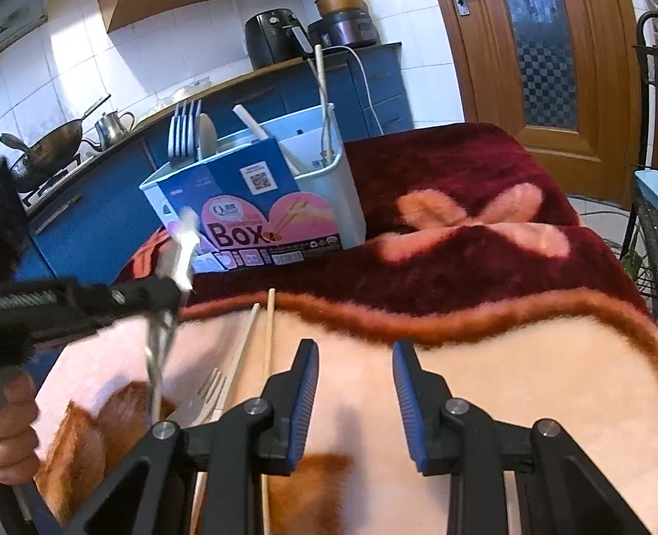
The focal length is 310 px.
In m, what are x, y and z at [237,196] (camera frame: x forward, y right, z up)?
(0.223, -0.069, 0.053)

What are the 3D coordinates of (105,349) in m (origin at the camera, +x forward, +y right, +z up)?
(0.260, -0.238, -0.084)

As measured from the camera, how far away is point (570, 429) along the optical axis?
91 millimetres

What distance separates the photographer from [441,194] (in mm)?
276

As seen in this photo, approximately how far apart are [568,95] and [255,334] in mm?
1445

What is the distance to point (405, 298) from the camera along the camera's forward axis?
190mm

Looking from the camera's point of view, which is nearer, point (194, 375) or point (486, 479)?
point (486, 479)

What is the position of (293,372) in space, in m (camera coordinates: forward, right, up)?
(0.099, -0.012, -0.034)

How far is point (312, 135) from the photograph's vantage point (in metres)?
0.252

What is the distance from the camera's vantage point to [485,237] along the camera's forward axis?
0.201 metres

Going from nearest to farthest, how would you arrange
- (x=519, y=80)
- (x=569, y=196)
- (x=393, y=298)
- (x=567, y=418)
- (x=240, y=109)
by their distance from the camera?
(x=567, y=418)
(x=393, y=298)
(x=240, y=109)
(x=519, y=80)
(x=569, y=196)

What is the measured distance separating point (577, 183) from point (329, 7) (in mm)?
1405

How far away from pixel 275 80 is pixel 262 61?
351 millimetres

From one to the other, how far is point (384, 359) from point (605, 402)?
119 millimetres

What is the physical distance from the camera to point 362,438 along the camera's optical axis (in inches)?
5.03

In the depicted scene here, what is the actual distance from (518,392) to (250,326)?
0.172m

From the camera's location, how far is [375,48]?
114.6cm

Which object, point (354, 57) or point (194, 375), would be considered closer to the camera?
point (194, 375)

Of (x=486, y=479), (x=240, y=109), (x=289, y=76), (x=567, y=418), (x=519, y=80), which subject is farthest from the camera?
(x=519, y=80)

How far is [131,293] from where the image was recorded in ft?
0.491

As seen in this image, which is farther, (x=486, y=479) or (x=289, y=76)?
(x=289, y=76)

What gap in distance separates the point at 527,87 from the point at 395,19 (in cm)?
70.0

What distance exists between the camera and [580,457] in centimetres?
4.6
